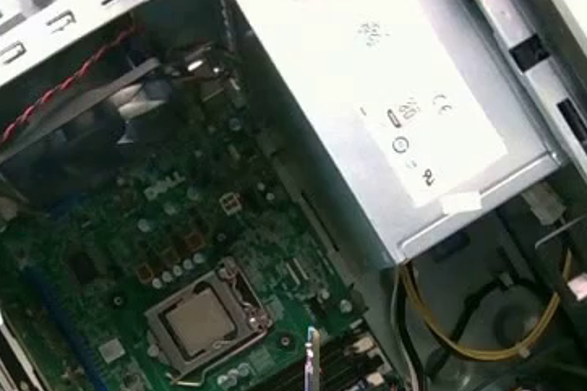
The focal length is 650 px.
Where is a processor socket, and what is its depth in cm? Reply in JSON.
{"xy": [216, 315], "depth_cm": 39.2}
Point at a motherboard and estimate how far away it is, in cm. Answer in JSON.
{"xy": [111, 333], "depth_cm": 39.7}
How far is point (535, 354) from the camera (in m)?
0.401
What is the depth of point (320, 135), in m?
0.256
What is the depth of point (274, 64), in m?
0.256
